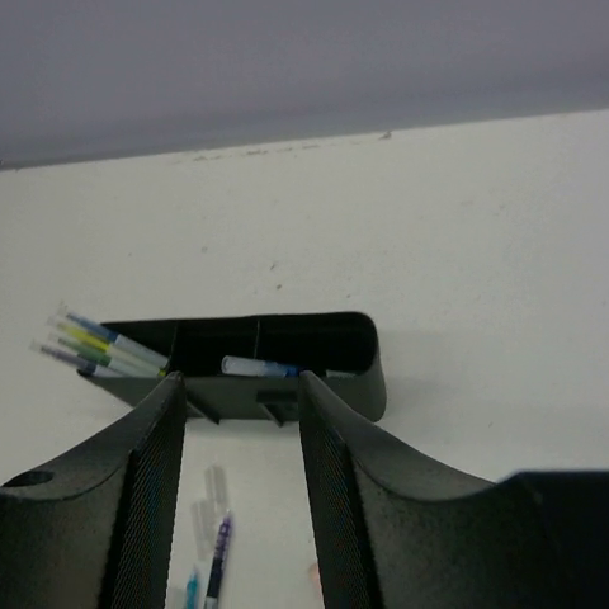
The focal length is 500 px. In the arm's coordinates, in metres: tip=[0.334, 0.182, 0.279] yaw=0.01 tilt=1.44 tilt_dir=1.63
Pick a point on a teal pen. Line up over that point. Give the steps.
Teal pen: pixel (193, 577)
Going straight down, the gripper lands at: (370, 519)
Error right in the picture ≈ -0.140 m
Error up in the picture ≈ -0.037 m
Picture right, in the arm's axes = (cos(yaw), sin(yaw)) = (cos(0.01), sin(0.01)) = (1.000, 0.010)
Picture up, in the arm's axes = (-sin(yaw), cos(yaw)) = (-0.010, 1.000)
Move = error right × picture right + error up × picture up = -0.140 × (1.000, 0.010) + (-0.037) × (-0.010, 1.000) = (-0.140, -0.038) m
Goal = tip + move = (0.334, 0.182) + (-0.140, -0.038) = (0.194, 0.144) m
Distance to move = √((-0.140)² + (-0.038)²) = 0.145 m
Lined up before moving (within 0.02 m)? 0.145 ≥ 0.02, so no
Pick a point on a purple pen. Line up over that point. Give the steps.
Purple pen: pixel (218, 561)
Going straight down, the gripper lands at: (370, 519)
Error right in the picture ≈ -0.118 m
Error up in the picture ≈ -0.026 m
Picture right, in the arm's axes = (cos(yaw), sin(yaw)) = (cos(0.01), sin(0.01)) = (1.000, 0.010)
Picture up, in the arm's axes = (-sin(yaw), cos(yaw)) = (-0.010, 1.000)
Move = error right × picture right + error up × picture up = -0.118 × (1.000, 0.010) + (-0.026) × (-0.010, 1.000) = (-0.118, -0.027) m
Goal = tip + move = (0.334, 0.182) + (-0.118, -0.027) = (0.216, 0.155) m
Distance to move = √((-0.118)² + (-0.027)²) = 0.121 m
Lined up before moving (within 0.02 m)? 0.121 ≥ 0.02, so no
